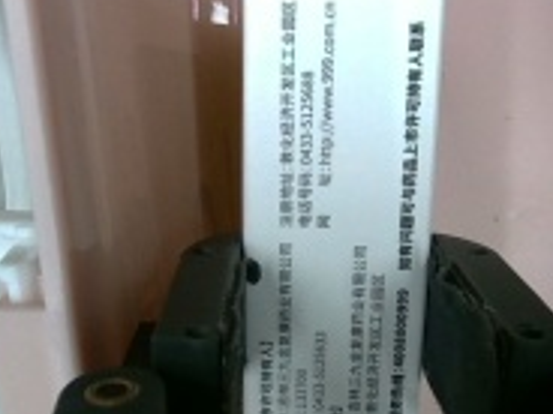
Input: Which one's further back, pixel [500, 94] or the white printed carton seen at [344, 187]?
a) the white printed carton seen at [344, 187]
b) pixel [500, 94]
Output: b) pixel [500, 94]
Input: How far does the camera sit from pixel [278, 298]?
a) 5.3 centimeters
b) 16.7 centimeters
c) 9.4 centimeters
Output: c) 9.4 centimeters
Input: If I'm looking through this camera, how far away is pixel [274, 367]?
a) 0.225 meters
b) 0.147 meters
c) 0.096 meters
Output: c) 0.096 meters
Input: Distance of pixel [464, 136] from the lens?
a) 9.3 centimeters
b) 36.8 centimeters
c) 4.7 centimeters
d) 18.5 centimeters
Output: d) 18.5 centimeters
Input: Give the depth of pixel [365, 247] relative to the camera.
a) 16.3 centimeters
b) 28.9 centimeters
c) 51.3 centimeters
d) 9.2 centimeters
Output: d) 9.2 centimeters
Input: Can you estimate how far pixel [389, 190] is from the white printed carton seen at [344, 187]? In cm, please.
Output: 0.6 centimeters
